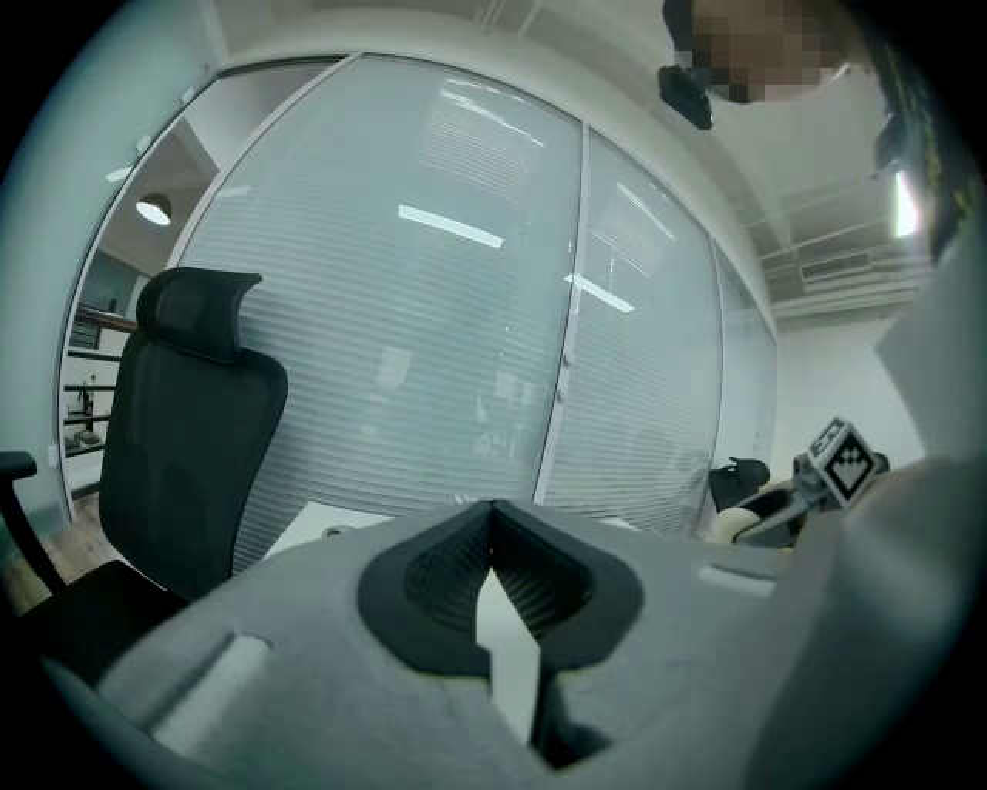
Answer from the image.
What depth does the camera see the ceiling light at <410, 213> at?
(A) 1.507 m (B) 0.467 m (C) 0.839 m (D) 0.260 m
B
